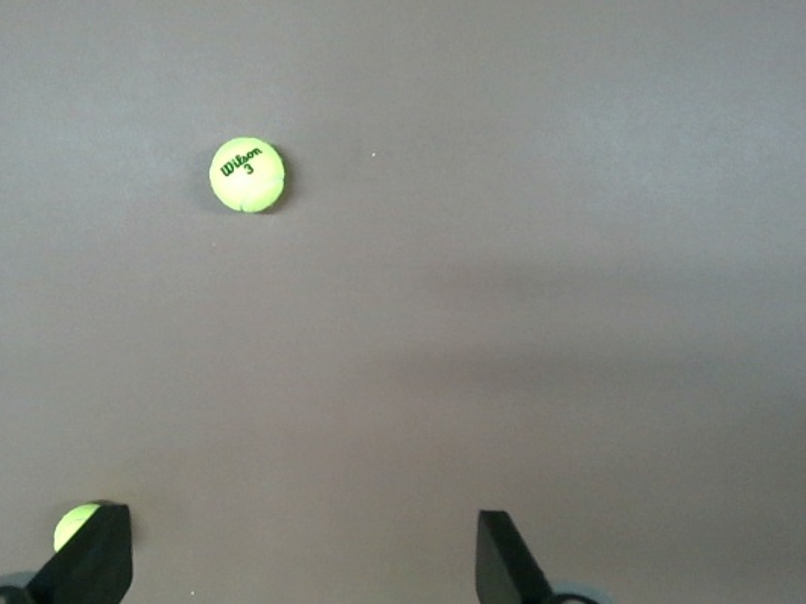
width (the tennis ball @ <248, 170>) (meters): 0.067
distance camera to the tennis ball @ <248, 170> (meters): 0.525
